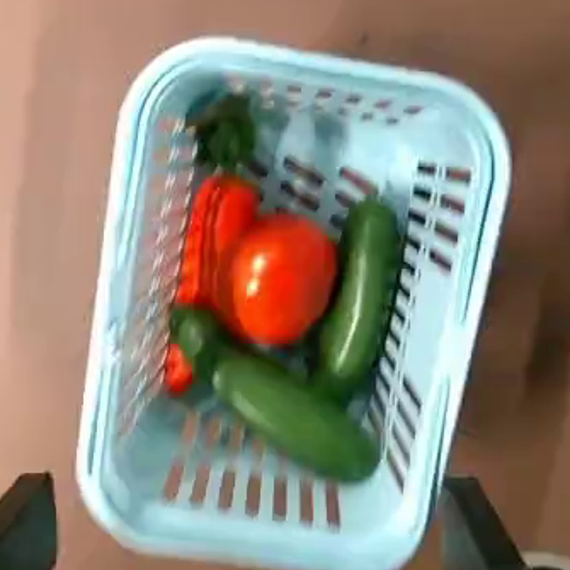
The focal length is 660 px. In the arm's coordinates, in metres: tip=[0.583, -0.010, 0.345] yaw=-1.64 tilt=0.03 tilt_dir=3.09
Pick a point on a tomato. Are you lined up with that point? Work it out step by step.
Tomato: at (283, 278)
Spot straight below the gripper: (277, 274)
Gap right in the picture ≈ 0.003 m
Gap up in the picture ≈ -0.003 m
Picture right, in the arm's axes = (cos(yaw), sin(yaw)) = (cos(-1.64), sin(-1.64)) = (-0.069, -0.998)
Picture up, in the arm's axes = (-sin(yaw), cos(yaw)) = (0.998, -0.069)
Move = gap right × picture right + gap up × picture up = 0.003 × (-0.069, -0.998) + (-0.003) × (0.998, -0.069) = (-0.003, -0.003) m
Goal = tip + move = (0.583, -0.010) + (-0.003, -0.003) = (0.580, -0.013) m
Length of the move = √((-0.003)² + (-0.003)²) = 0.004 m
Lined up (within 0.02 m)? 0.004 < 0.02, so yes
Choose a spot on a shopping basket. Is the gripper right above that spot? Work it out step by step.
Shopping basket: at (140, 206)
Spot straight below the gripper: (277, 274)
Gap right in the picture ≈ -0.070 m
Gap up in the picture ≈ 0.050 m
Picture right, in the arm's axes = (cos(yaw), sin(yaw)) = (cos(-1.64), sin(-1.64)) = (-0.069, -0.998)
Picture up, in the arm's axes = (-sin(yaw), cos(yaw)) = (0.998, -0.069)
Move = gap right × picture right + gap up × picture up = -0.070 × (-0.069, -0.998) + 0.050 × (0.998, -0.069) = (0.055, 0.066) m
Goal = tip + move = (0.583, -0.010) + (0.055, 0.066) = (0.638, 0.056) m
Length of the move = √(0.055² + 0.066²) = 0.086 m
Lined up (within 0.02 m)? 0.086 ≥ 0.02, so no
